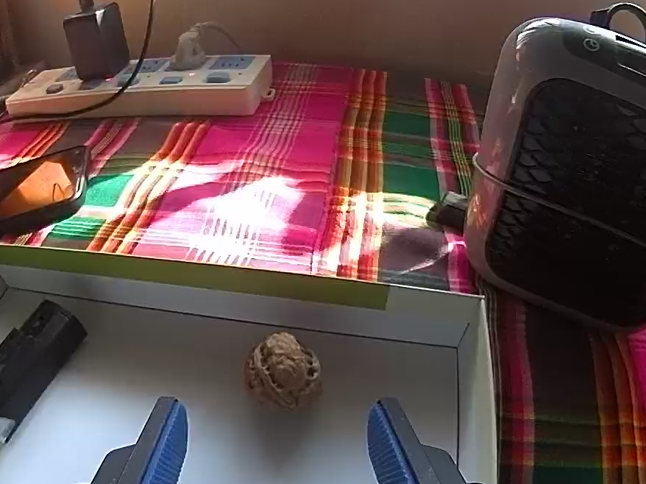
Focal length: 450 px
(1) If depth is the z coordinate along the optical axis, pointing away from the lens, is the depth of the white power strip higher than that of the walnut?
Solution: yes
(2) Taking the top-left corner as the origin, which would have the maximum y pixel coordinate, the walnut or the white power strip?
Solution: the walnut
